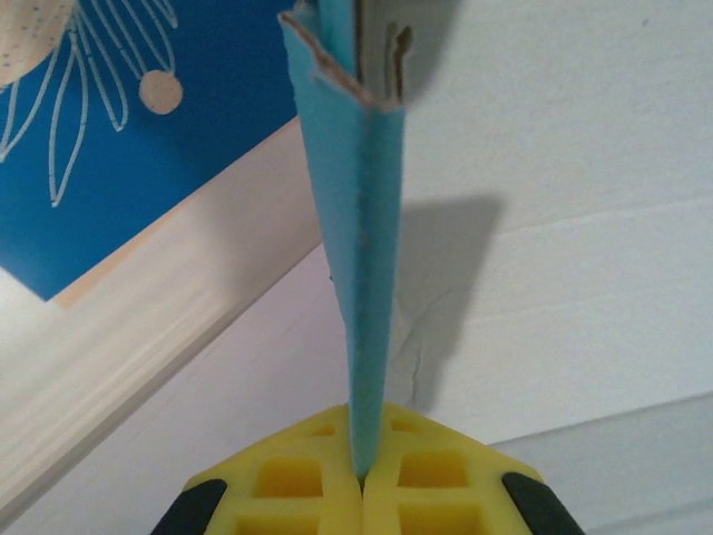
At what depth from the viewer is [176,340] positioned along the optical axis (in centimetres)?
46.0

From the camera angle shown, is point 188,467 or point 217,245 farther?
point 217,245

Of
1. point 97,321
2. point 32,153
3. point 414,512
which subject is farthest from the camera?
point 97,321

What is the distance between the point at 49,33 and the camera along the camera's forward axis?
0.322m

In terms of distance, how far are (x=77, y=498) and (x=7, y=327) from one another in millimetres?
160

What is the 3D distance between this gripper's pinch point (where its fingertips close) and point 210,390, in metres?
0.353

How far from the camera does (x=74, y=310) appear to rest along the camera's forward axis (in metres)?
0.392

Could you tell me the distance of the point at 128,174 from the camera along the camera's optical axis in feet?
1.260

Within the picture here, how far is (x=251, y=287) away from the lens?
494 millimetres

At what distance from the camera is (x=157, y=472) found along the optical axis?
1.194 ft

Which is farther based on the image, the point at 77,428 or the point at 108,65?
the point at 77,428

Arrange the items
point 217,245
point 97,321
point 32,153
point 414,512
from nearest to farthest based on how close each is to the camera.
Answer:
point 414,512 < point 32,153 < point 97,321 < point 217,245

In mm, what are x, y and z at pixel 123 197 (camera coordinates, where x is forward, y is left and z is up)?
(387, 208, 61)

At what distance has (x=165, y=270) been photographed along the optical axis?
0.430 metres

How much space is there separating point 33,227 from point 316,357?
0.256m

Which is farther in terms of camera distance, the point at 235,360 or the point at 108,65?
the point at 235,360

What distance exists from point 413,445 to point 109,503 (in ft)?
1.295

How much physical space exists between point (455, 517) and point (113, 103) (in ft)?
1.336

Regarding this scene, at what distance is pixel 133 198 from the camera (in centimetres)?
39.2

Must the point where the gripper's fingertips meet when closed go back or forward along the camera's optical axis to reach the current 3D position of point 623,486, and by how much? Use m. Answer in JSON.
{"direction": "forward", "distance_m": 0.068}

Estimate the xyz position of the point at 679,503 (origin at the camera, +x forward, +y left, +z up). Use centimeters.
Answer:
(15.5, -11.5, -8.4)

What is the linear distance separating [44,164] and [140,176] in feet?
0.235

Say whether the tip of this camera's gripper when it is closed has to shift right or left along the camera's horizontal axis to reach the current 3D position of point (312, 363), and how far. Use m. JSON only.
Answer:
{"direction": "left", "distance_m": 0.041}

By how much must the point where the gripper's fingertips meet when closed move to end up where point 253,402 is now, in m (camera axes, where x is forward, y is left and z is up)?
(0.284, 0.091, -0.083)

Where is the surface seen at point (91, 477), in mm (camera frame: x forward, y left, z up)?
(387, 237, -188)

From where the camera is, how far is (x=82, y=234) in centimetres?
37.7

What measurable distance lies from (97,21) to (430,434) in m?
0.403
